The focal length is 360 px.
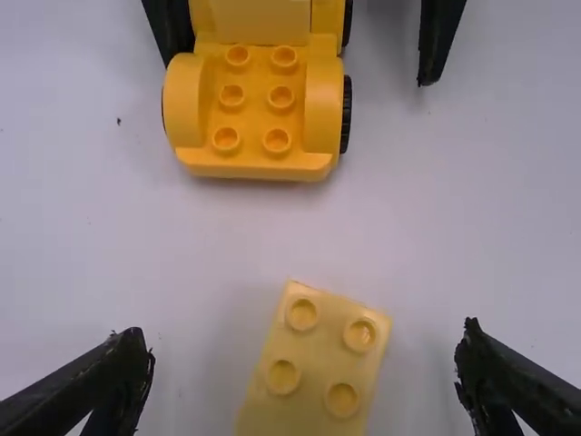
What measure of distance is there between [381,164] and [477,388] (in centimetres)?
7.8

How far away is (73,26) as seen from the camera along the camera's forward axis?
156 millimetres

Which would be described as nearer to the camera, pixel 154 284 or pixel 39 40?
pixel 154 284

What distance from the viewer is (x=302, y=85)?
0.385 feet

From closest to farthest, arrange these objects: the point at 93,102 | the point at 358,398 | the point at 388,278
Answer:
the point at 358,398 < the point at 388,278 < the point at 93,102

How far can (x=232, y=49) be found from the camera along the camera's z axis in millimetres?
121

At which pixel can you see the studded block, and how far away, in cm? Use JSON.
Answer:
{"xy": [322, 359], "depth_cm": 9.5}

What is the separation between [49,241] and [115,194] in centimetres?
2.8

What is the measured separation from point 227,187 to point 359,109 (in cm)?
6.0

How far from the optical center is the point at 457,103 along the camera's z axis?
13.9cm

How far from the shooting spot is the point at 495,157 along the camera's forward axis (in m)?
0.132

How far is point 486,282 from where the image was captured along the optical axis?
0.118 metres

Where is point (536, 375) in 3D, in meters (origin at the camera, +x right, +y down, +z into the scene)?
(0.046, 0.030, 0.067)

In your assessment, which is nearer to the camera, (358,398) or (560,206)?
(358,398)

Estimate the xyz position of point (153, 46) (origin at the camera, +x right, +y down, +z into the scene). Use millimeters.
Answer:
(-62, -75, 151)

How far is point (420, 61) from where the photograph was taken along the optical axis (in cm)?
12.5

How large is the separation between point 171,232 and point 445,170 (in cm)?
10.2

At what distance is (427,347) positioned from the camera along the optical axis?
0.370 feet
